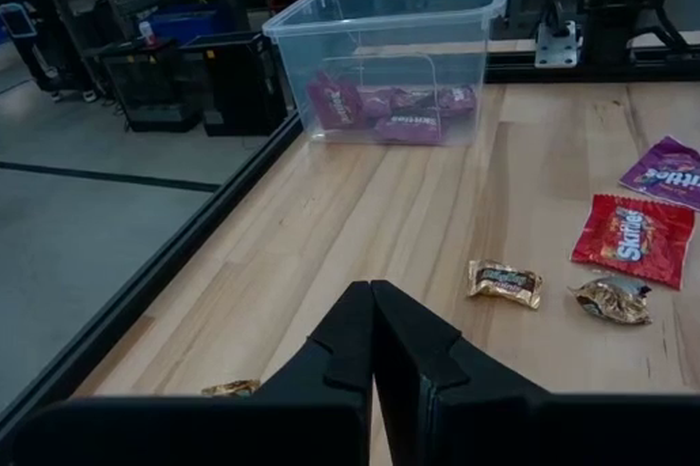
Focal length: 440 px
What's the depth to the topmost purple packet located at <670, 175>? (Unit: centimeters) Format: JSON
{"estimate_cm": 38.8}
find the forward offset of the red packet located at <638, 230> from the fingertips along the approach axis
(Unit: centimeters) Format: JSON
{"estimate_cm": 21.8}
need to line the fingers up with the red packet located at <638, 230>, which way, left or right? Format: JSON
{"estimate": "right"}
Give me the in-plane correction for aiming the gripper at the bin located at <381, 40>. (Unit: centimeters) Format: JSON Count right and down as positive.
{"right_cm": 4.6, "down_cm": -8.1}
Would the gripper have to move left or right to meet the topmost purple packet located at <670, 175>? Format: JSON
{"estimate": "right"}
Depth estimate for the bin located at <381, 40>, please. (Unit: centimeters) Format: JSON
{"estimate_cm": 45.0}
